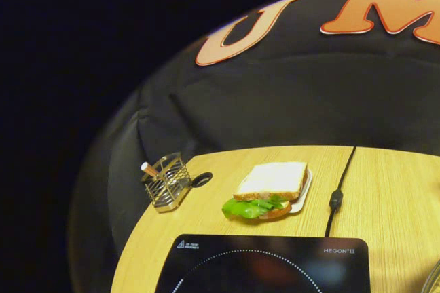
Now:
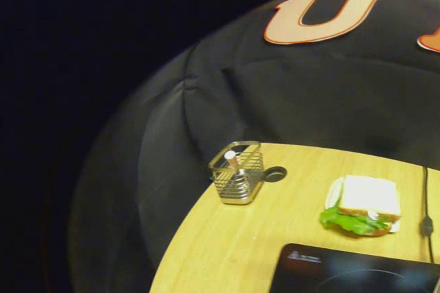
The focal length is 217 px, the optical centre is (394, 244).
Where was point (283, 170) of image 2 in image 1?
[210, 175]
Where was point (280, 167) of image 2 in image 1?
[208, 172]
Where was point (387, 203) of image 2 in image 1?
[286, 182]
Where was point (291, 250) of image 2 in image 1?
[180, 240]
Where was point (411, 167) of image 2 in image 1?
[340, 149]
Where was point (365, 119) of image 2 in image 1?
[287, 111]
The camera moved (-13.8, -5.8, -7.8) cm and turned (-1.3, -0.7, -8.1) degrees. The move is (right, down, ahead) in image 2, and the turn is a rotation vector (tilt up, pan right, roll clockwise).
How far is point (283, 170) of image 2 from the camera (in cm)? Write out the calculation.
Same point in image 1: (210, 175)
Lens distortion: too large to triangulate
Estimated depth ≈ 41.9 cm
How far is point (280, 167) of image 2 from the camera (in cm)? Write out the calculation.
Same point in image 1: (208, 172)
Lens distortion: too large to triangulate
Estimated depth ≈ 42.3 cm
